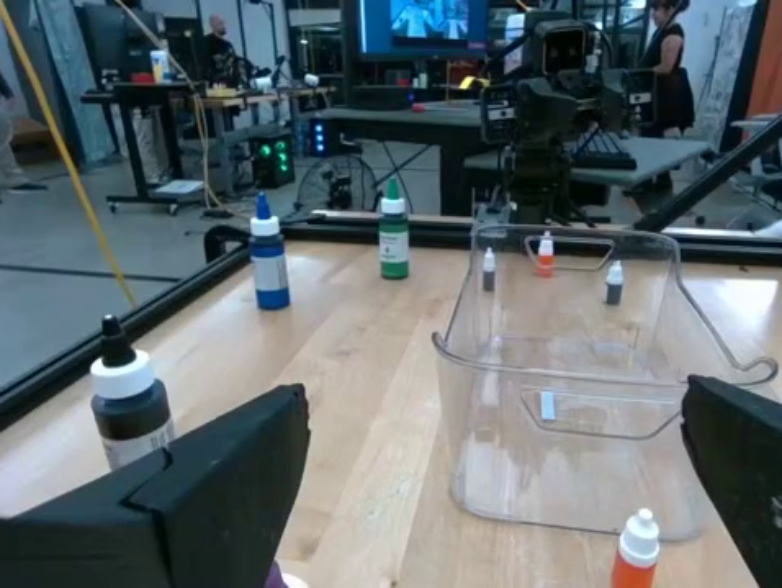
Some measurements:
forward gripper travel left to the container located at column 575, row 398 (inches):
5.1
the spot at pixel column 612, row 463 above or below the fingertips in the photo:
below
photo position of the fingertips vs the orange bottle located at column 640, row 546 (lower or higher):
higher
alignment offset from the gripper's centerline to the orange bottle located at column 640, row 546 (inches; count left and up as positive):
[-3.1, -5.0]
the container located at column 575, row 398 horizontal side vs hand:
right
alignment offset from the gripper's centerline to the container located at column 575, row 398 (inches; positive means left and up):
[-2.1, -3.1]
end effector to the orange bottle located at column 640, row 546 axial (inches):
3.4
